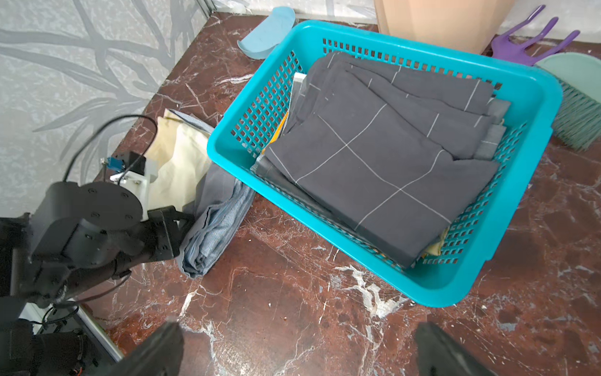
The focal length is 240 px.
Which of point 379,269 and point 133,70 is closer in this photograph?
point 379,269

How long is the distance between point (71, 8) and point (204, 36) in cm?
26.8

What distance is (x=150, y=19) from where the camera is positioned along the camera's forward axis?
0.632 metres

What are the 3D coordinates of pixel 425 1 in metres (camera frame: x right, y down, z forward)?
(0.152, -0.209, 0.300)

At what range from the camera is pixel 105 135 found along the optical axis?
0.623m

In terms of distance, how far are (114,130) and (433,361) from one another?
2.605ft

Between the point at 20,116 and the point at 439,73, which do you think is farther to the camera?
the point at 20,116

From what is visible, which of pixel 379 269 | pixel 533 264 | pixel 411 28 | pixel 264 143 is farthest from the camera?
pixel 264 143

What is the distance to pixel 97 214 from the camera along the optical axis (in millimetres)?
226

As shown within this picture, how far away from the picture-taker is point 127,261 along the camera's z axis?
304mm

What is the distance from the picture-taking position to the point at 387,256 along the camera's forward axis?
27.2cm

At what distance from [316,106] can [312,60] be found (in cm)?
10.1

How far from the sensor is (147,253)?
1.080 ft

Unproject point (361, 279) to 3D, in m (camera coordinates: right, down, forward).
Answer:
(0.082, 0.115, 0.330)

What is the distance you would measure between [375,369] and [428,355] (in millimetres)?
253

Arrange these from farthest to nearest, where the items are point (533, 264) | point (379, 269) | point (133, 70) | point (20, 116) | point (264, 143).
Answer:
point (133, 70)
point (20, 116)
point (264, 143)
point (533, 264)
point (379, 269)

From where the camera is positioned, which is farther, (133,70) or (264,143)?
(133,70)

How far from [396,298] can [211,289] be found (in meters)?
0.273

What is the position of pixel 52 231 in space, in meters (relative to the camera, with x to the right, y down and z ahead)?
(-0.216, 0.035, 0.210)

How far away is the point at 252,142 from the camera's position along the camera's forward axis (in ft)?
1.358

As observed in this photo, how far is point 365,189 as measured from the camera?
1.025 ft

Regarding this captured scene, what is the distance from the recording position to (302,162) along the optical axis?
349 millimetres

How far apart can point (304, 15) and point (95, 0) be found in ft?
1.516
